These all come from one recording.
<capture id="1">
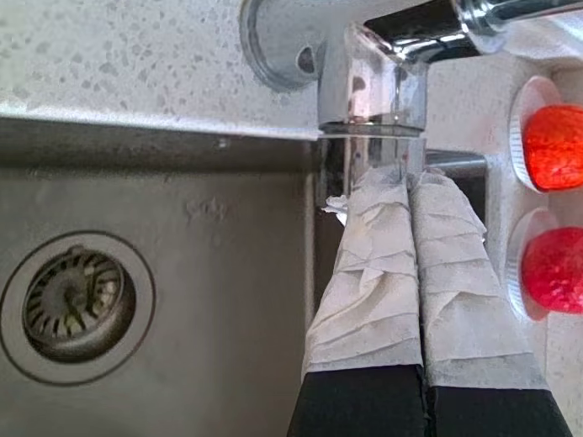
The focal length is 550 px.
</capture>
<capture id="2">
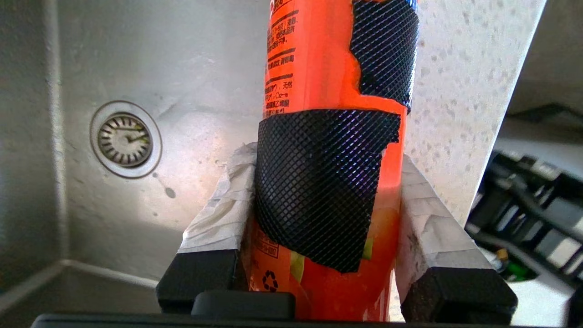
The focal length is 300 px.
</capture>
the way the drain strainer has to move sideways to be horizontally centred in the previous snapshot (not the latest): right.
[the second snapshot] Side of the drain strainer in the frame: left.
